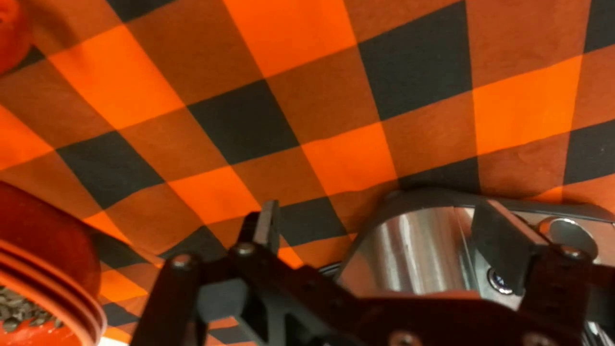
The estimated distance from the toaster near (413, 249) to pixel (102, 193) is 16.6 cm.
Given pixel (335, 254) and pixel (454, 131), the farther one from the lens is pixel (335, 254).
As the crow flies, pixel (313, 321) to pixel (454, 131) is 11.4 cm.
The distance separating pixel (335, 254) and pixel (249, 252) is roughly 12.5 cm.
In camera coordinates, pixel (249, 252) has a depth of 11.4 cm.
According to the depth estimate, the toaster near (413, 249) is 17.0 cm from the camera.
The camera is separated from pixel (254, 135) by 16.7 cm.
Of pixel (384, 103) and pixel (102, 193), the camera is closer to pixel (384, 103).
